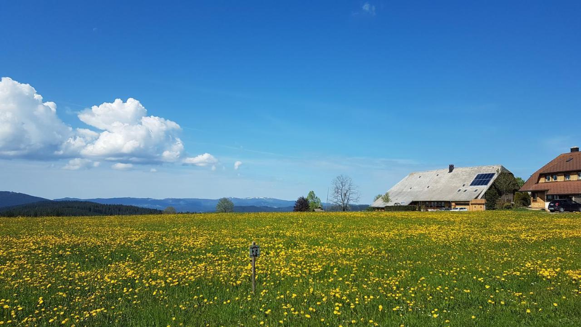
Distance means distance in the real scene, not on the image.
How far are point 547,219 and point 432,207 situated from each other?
43.1 metres

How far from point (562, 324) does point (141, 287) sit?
39.1ft

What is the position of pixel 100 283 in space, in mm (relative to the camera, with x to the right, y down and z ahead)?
(-6764, 4265, 12117)

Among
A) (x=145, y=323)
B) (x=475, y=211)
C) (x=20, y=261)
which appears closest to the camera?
(x=145, y=323)

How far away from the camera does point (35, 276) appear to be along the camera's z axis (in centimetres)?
1326

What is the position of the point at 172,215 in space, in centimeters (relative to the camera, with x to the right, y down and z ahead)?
(-1515, 666, 4372)

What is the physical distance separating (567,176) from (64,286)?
68.6m

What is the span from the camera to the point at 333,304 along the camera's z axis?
9695mm

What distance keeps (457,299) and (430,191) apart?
245 ft

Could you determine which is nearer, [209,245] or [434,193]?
[209,245]

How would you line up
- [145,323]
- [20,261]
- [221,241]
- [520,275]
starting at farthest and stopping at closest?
1. [221,241]
2. [20,261]
3. [520,275]
4. [145,323]

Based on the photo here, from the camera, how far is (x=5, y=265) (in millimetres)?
14742

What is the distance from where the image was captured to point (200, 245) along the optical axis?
746 inches

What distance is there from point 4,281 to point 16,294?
222cm

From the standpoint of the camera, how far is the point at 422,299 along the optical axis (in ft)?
32.6

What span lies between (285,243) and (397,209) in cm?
4996

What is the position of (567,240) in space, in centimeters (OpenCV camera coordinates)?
(1678, 469, 2066)

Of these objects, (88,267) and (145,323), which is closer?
(145,323)

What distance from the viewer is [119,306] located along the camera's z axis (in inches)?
387

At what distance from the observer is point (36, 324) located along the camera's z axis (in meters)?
8.73

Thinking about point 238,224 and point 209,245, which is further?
point 238,224

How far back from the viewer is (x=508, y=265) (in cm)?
1414

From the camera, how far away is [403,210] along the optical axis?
2557 inches
